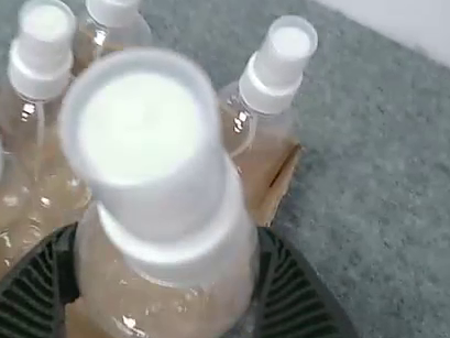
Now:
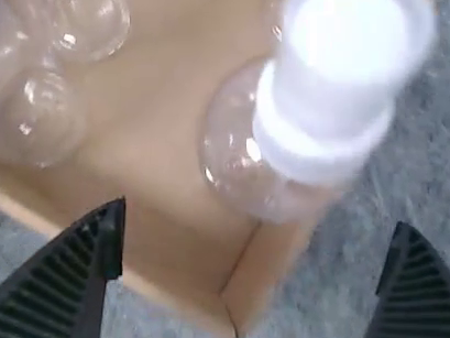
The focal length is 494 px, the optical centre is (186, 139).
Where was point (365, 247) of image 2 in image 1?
out of view
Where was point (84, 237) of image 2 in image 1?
on the gripper
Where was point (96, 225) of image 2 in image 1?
on the gripper
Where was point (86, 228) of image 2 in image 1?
on the gripper
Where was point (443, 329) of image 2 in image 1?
on the gripper
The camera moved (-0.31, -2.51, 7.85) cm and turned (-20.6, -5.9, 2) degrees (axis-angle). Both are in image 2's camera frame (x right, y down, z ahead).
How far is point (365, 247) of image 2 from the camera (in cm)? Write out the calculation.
Match in image 1: out of view, so can't triangulate
Depth ≈ 20.4 cm
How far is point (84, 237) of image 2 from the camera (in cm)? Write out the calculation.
Match in image 1: it moves with the camera, so can't triangulate
Depth ≈ 11.5 cm
